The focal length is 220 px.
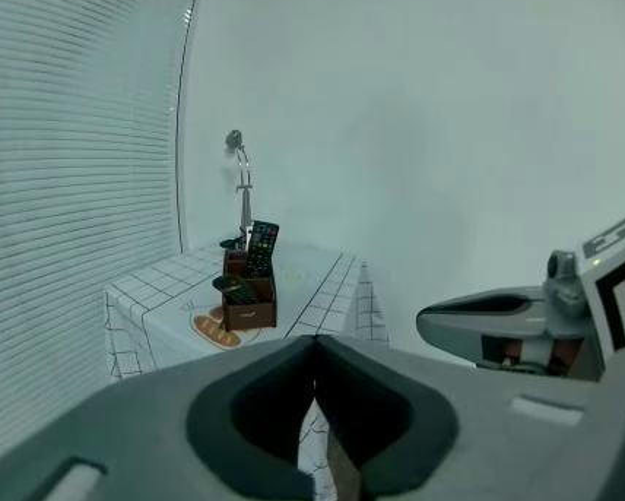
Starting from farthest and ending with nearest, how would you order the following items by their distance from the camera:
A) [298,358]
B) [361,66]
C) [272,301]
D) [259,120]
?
[259,120], [361,66], [272,301], [298,358]

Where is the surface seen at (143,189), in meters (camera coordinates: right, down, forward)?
(-0.542, -0.187, 0.591)

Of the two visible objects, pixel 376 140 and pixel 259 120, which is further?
pixel 259 120

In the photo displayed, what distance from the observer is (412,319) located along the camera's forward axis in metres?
0.867

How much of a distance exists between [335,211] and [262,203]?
330 millimetres

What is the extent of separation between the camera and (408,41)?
56.5 centimetres

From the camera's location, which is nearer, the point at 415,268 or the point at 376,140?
the point at 376,140

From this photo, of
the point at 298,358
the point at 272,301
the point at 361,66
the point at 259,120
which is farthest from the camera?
the point at 259,120

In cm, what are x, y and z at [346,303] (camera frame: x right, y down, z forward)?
(8.6, 13.3, 54.8)

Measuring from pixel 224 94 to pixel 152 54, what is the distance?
33.9cm

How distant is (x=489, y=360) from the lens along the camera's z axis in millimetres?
114

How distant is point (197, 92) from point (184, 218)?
18.67 inches

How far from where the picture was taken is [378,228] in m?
0.811

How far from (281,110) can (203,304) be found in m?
0.776

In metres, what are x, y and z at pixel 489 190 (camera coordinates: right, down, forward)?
(0.629, -0.202, 0.636)

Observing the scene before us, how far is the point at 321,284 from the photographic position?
63.4cm

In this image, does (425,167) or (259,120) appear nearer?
(425,167)

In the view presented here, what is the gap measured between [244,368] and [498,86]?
1.014 meters

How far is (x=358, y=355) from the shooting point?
0.276 feet

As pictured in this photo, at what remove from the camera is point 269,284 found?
446 millimetres

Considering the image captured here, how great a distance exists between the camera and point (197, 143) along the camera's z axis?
716 mm

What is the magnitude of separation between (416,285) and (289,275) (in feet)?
1.668

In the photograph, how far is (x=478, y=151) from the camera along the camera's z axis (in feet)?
2.007
